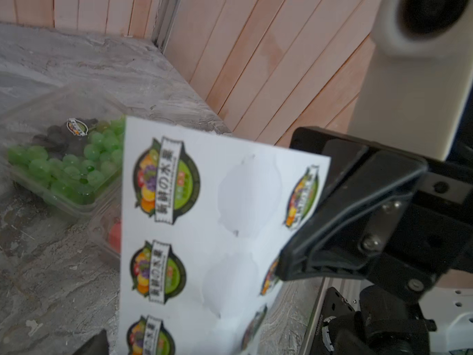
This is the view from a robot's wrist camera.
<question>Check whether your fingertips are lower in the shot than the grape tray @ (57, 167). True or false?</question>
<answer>true</answer>
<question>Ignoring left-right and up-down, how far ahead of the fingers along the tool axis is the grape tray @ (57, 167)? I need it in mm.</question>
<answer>around 182 millimeters</answer>
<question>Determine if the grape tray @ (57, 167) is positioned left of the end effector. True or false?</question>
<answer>true</answer>
